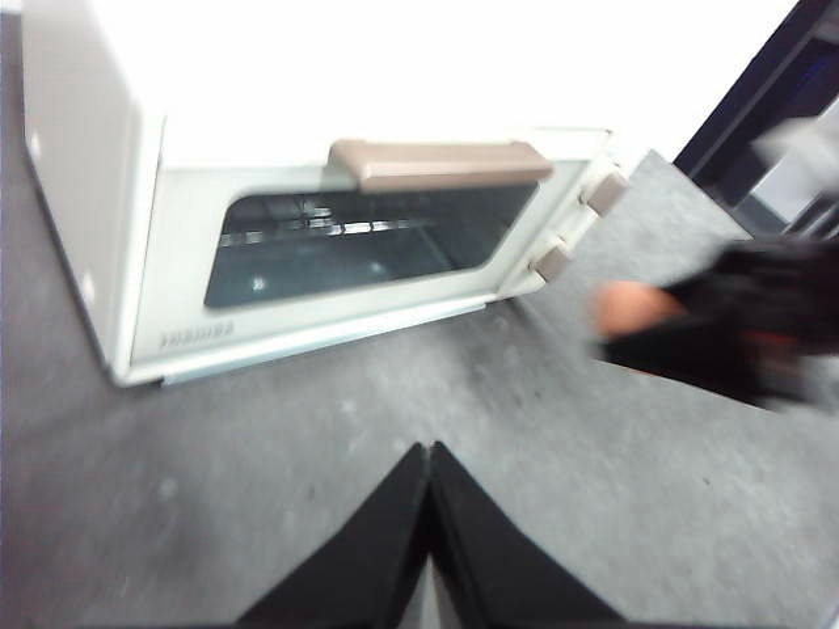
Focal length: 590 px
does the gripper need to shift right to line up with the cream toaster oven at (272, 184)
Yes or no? no
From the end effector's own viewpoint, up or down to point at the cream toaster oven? up
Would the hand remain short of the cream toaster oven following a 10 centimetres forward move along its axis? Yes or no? yes
